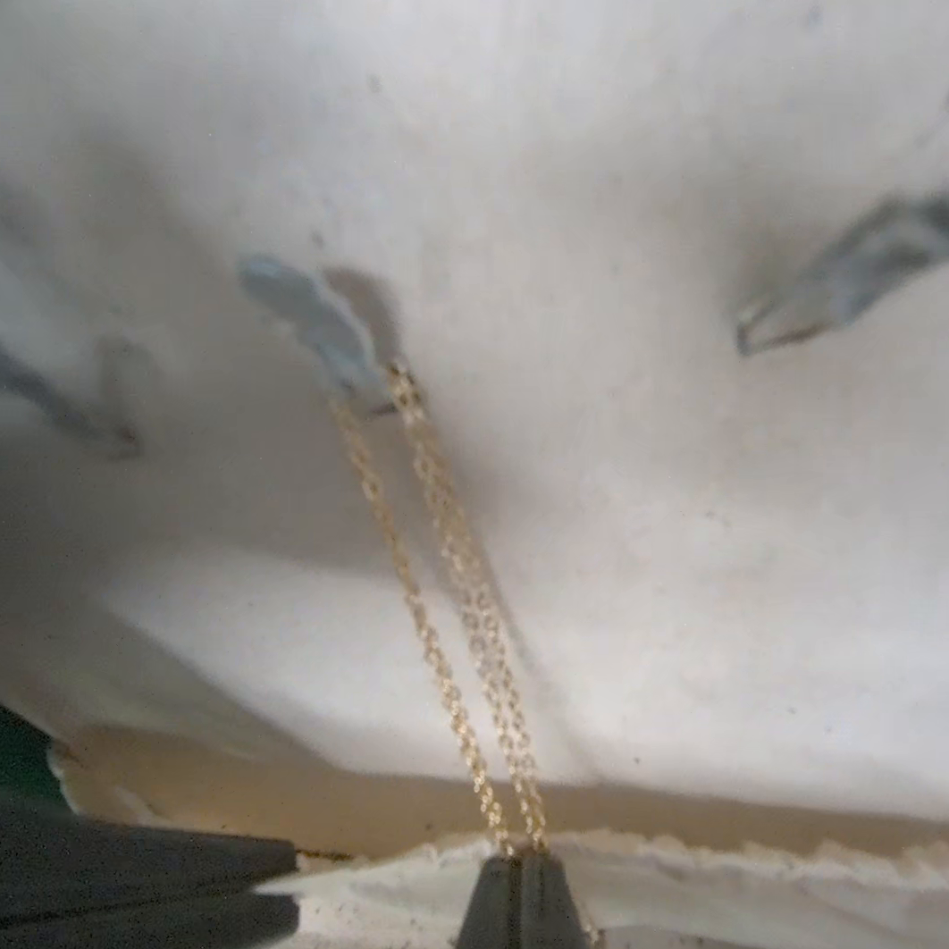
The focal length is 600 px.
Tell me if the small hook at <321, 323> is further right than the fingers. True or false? false
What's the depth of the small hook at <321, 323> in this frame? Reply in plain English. Along the camera's viewing axis, the small hook at <321, 323> is 2.4 inches out.
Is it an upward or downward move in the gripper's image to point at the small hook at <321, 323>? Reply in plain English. Aiming the end effector at the small hook at <321, 323> requires, in the camera image, a move up.
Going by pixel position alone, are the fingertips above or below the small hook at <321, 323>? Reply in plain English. The fingertips appear below the small hook at <321, 323> in the frame.
